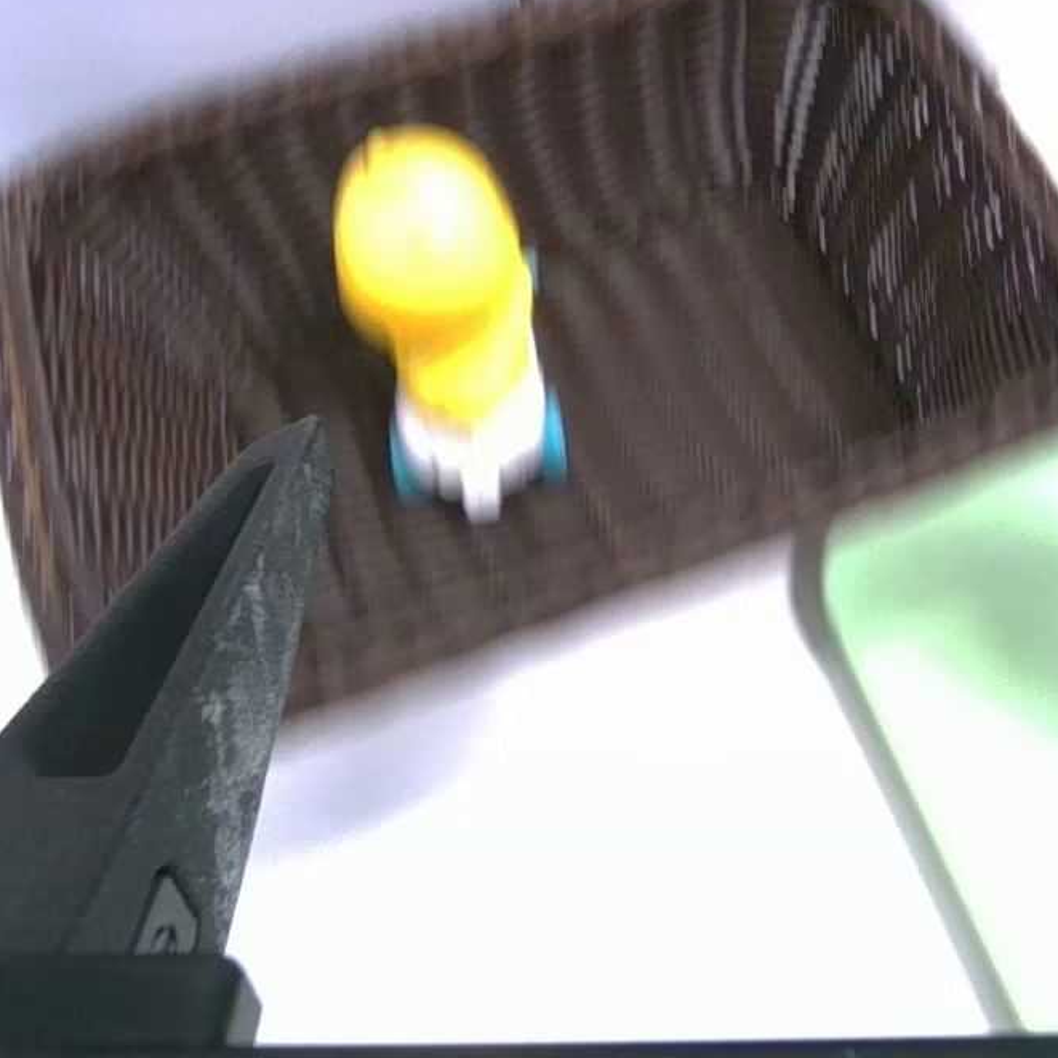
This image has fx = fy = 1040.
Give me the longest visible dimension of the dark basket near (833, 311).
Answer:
The overall length of the dark basket near (833, 311) works out to 30.2 cm.
